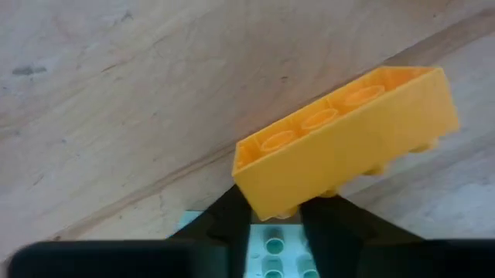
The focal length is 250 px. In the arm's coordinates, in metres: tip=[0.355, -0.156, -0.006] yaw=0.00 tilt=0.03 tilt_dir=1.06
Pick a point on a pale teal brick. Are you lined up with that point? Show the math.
Pale teal brick: pixel (272, 251)
Spot straight below the gripper: (272, 184)
Gap right in the picture: about -0.001 m
Gap up in the picture: about -0.026 m
Picture right, in the arm's axes = (cos(yaw), sin(yaw)) = (cos(0.00), sin(0.00)) = (1.000, 0.000)
Picture up, in the arm's axes = (-sin(yaw), cos(yaw)) = (0.000, 1.000)
Move = gap right * picture right + gap up * picture up = -0.001 * (1.000, 0.000) + (-0.026) * (0.000, 1.000) = (-0.001, -0.026) m
Target = tip + move = (0.355, -0.156) + (-0.001, -0.026) = (0.354, -0.182) m
Length of the move = sqrt((-0.001)^2 + (-0.026)^2) = 0.026 m
Lined up (within 0.02 m)? 0.026 >= 0.02, so no
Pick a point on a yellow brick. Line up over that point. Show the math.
Yellow brick: pixel (345, 132)
Spot straight below the gripper: (272, 184)
Gap right in the picture: about 0.016 m
Gap up in the picture: about 0.033 m
Picture right, in the arm's axes = (cos(yaw), sin(yaw)) = (cos(0.00), sin(0.00)) = (1.000, 0.000)
Picture up, in the arm's axes = (-sin(yaw), cos(yaw)) = (0.000, 1.000)
Move = gap right * picture right + gap up * picture up = 0.016 * (1.000, 0.000) + 0.033 * (0.000, 1.000) = (0.016, 0.033) m
Target = tip + move = (0.355, -0.156) + (0.016, 0.033) = (0.371, -0.123) m
Length of the move = sqrt(0.016^2 + 0.033^2) = 0.037 m
Already lined up (within 0.02 m)? 0.037 >= 0.02, so no
